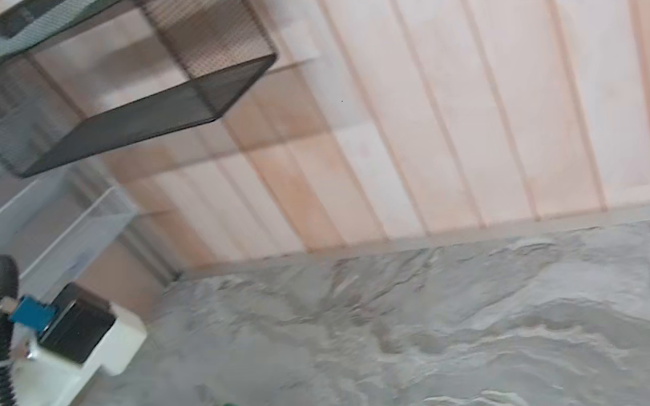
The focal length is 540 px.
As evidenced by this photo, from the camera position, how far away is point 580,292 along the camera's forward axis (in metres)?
0.467

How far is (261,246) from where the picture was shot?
88.7 centimetres

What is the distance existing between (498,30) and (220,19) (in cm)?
27.9

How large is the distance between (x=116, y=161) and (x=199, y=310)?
0.253m

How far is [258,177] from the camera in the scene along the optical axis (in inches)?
31.23

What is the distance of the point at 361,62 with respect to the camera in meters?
0.599

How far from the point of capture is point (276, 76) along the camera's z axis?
26.38 inches

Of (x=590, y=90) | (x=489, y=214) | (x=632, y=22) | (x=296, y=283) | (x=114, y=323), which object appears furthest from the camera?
(x=296, y=283)

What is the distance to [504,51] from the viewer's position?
503 mm

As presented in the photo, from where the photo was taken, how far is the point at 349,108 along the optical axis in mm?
644

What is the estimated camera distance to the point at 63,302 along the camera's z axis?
0.341 meters

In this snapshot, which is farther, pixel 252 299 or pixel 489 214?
pixel 252 299

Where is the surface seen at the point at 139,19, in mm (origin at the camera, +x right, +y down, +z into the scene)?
(-194, -187, 682)

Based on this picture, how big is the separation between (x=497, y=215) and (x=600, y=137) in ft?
0.521

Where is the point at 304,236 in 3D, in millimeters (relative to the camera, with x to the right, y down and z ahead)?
(-22, 48, 821)

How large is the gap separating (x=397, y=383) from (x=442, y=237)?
0.670 ft

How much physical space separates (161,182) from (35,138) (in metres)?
0.181

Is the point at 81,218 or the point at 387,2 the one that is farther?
the point at 81,218

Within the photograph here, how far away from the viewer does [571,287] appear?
1.562ft

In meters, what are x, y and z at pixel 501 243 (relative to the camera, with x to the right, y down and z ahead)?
(0.200, 0.042, 0.582)

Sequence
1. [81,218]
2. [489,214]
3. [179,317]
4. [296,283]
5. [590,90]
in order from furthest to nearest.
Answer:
[179,317]
[81,218]
[296,283]
[489,214]
[590,90]

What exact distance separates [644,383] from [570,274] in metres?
0.141

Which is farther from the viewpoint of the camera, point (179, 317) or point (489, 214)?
point (179, 317)
